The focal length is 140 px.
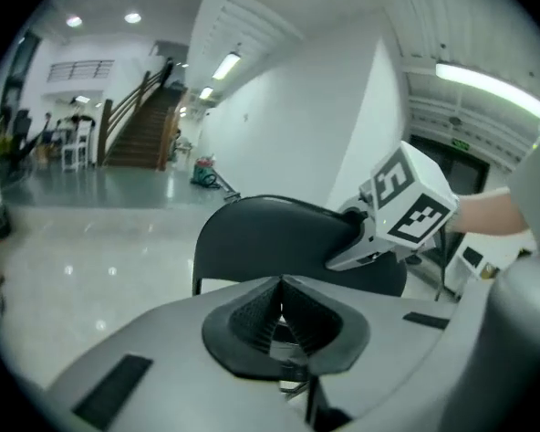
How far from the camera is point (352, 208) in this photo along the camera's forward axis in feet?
0.689

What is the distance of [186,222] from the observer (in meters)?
1.486

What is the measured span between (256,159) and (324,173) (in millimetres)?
1070

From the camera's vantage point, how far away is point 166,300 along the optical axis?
79.1 centimetres

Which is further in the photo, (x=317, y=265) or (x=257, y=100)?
(x=257, y=100)

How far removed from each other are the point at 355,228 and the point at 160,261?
1.463 m

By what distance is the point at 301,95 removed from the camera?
1.109m

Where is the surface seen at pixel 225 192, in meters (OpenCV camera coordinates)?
(-0.740, -0.392, 2.238)

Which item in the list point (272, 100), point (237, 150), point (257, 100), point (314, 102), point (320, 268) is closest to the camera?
point (320, 268)

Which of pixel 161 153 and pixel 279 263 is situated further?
pixel 161 153

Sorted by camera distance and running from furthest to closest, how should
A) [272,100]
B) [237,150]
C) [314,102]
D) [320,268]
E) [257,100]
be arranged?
1. [237,150]
2. [257,100]
3. [272,100]
4. [314,102]
5. [320,268]

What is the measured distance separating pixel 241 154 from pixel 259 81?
1.365m

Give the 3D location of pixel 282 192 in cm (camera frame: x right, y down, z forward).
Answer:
(12.3, -23.9, 136.9)

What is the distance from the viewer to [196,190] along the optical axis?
6.759ft

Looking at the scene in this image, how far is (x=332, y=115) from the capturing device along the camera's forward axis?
87.0cm

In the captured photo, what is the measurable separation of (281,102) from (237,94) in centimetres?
204.9

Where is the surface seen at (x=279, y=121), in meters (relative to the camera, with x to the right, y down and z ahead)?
(0.098, -1.078, 1.387)

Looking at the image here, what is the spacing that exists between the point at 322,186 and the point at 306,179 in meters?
0.180

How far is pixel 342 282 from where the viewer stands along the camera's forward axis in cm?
21.9

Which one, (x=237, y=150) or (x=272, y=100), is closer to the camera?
(x=272, y=100)

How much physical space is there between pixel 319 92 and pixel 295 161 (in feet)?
2.269

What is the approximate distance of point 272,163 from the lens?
59.02 inches

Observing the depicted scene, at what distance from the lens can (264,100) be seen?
1653mm
